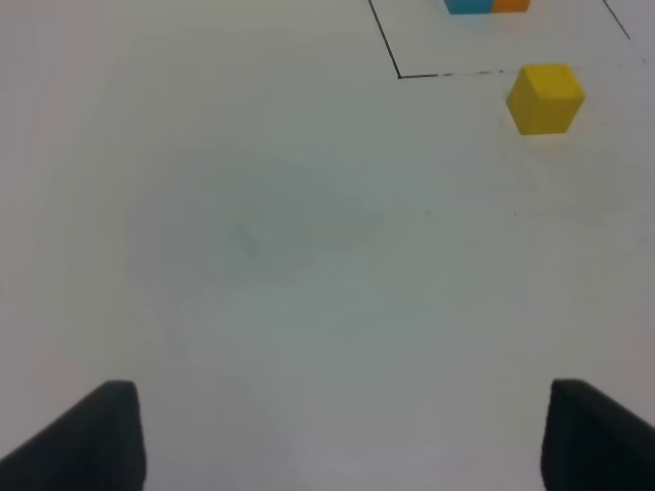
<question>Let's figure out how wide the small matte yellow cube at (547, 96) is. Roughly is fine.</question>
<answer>It's about 6 cm across.</answer>
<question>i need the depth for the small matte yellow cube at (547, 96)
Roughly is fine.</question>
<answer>The camera is 48 cm from the small matte yellow cube at (547, 96).</answer>
